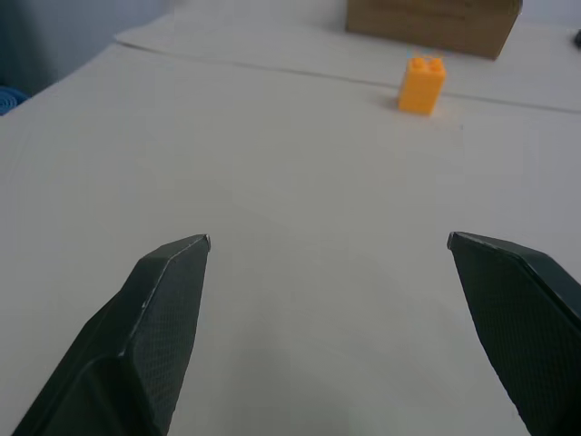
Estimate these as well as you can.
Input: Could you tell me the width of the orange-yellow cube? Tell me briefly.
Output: Probably around 3.3 centimetres.
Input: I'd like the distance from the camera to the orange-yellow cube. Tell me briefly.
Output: 30.6 centimetres from the camera.
